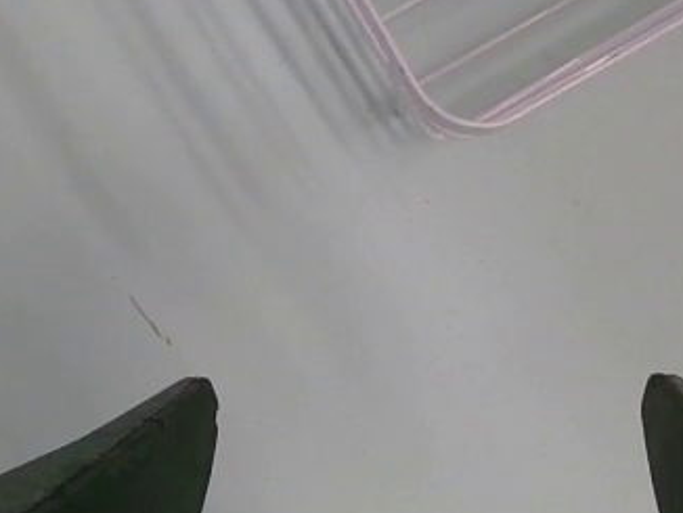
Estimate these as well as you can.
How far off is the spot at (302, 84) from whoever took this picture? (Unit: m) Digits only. 0.342
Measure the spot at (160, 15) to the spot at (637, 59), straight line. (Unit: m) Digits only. 0.201
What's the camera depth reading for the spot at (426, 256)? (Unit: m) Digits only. 0.340
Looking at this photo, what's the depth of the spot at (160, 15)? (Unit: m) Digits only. 0.342
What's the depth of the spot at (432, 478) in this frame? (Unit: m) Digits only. 0.334
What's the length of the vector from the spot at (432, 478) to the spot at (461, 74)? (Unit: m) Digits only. 0.170
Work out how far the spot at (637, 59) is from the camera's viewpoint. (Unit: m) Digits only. 0.350
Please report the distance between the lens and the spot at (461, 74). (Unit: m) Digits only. 0.346
